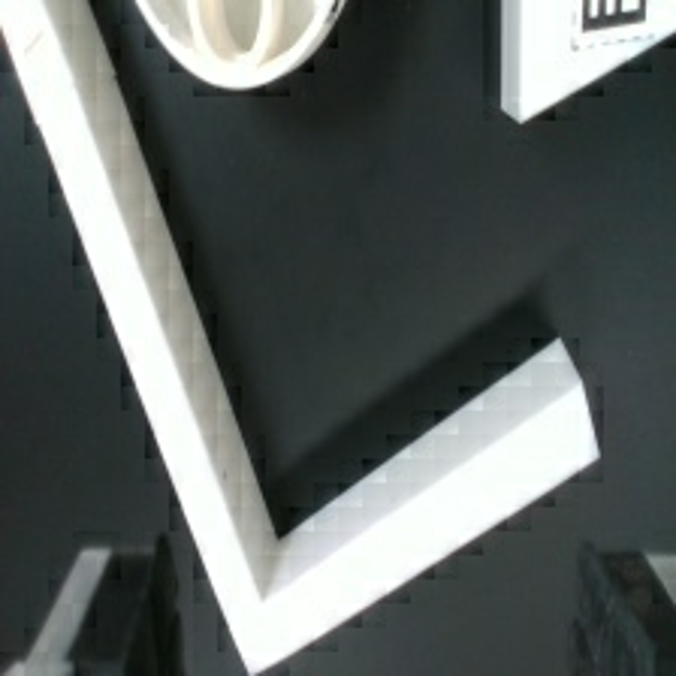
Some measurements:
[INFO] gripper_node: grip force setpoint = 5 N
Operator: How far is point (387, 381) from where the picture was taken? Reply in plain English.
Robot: In camera coordinates, point (387, 381) has a depth of 23.3 cm.
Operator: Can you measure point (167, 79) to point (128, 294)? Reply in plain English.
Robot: Straight-line distance, point (167, 79) to point (128, 294): 5.8 cm.
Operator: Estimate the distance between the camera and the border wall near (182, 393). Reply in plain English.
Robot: From where the picture was taken, the border wall near (182, 393) is about 21.4 cm away.
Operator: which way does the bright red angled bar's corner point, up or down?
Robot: The angled bar is white, not red, and its corner points down.
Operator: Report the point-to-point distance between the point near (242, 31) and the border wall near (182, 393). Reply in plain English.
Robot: Taking depth into account, the point near (242, 31) and the border wall near (182, 393) are 9.4 cm apart.
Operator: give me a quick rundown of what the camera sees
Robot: A large white L-shaped piece lies on a dark, plain surface. At the top edge there's part of a rounded white object with curved ribs, and at the top right a white piece with a black printed marker. The gripper's fingers show at the bottom corners.
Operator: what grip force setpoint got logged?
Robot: 5 N
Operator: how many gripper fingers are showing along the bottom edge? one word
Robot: Two
